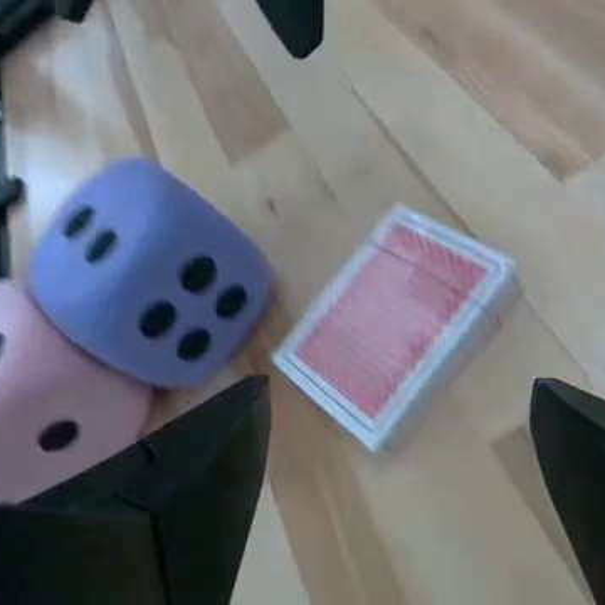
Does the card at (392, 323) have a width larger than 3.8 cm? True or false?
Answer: true
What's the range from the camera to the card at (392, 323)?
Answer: Approximately 22.7 cm.
